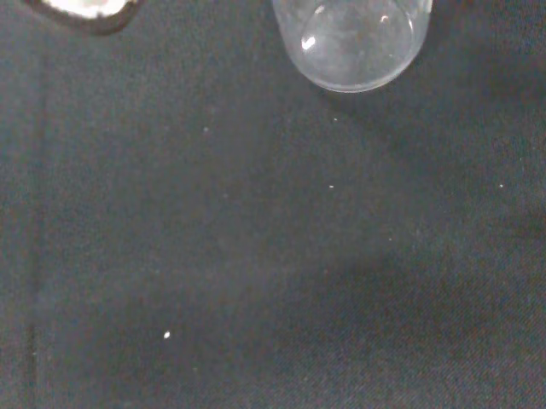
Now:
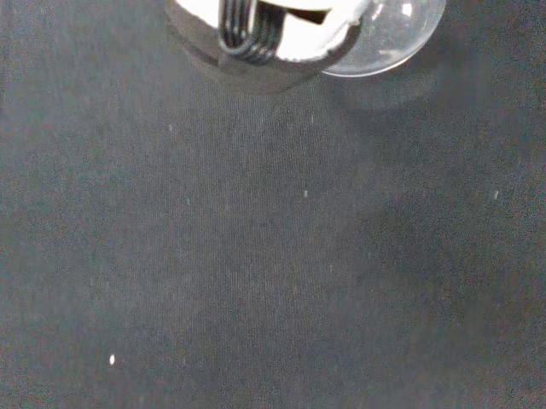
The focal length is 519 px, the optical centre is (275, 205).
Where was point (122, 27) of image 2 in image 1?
[149, 31]
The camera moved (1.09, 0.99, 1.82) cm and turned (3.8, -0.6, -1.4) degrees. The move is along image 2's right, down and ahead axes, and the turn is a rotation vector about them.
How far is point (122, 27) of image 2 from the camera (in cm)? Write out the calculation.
Match in image 1: (149, 31)
Lens distortion: small
Corrected for the turn = (149, 31) rotated by (-3.8, 0.6, 1.4) degrees = (161, 66)
Disparity in x = 161 - 122 = 39 px
Pixels from centre = 161 - 275 = -114 px
Depth = (focal length * move right - pixels from centre * move ahead) / disparity = (519 * 1.09 - (-114) * 1.82) / 39 = (565.71 - (-207.48)) / 39 = 773.19 / 39 = 19.8 cm
